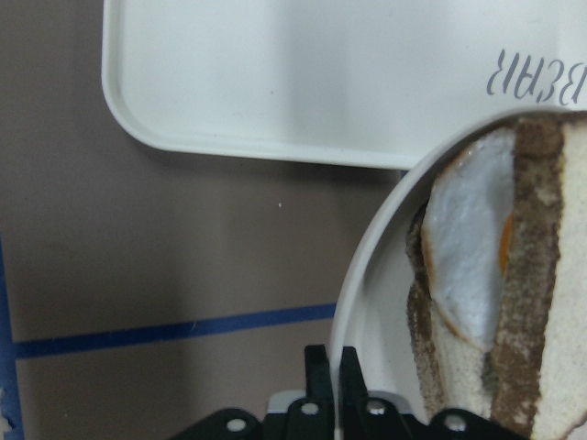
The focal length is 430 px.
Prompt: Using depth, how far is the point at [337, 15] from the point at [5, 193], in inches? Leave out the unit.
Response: 8.0

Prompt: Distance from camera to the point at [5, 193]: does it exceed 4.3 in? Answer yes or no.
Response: yes

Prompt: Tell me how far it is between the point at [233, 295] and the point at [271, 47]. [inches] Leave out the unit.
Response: 5.8

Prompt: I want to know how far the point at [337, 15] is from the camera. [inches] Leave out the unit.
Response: 9.7

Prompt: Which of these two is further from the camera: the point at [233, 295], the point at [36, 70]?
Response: point at [233, 295]

